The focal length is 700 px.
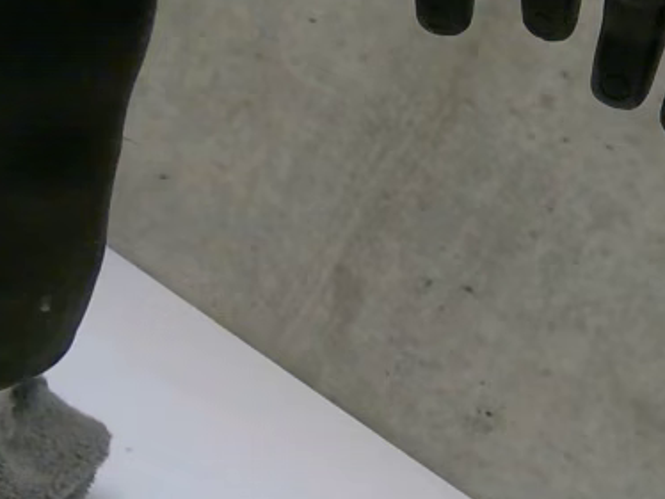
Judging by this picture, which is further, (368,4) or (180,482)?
(368,4)

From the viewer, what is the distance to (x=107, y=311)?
644 millimetres

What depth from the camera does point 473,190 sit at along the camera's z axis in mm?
650

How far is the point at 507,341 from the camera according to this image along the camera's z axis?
633 mm

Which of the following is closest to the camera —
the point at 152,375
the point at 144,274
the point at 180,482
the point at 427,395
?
the point at 180,482

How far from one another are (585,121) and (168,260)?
451mm

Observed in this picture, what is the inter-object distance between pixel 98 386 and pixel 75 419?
19.5cm

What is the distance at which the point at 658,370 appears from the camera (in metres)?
0.580

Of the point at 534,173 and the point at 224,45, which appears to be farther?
the point at 224,45

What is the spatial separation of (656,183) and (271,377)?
39.6 centimetres

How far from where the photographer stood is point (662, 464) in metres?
0.576

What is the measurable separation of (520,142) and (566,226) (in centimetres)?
8.8

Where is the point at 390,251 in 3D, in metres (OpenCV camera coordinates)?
(0.057, 0.002, 0.680)

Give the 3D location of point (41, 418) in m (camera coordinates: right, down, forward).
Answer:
(-0.119, 0.070, 0.300)

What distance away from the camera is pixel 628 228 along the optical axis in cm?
59.4

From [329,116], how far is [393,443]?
32.8 cm

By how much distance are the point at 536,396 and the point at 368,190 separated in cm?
25.3

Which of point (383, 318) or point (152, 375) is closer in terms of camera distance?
point (152, 375)

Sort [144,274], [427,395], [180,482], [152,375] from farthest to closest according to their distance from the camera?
[144,274] → [427,395] → [152,375] → [180,482]

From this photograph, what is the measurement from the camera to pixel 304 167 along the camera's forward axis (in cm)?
71.8

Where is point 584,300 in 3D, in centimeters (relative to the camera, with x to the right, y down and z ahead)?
(22.6, 4.6, 60.7)

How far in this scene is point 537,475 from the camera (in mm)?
618

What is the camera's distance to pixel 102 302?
2.147 ft
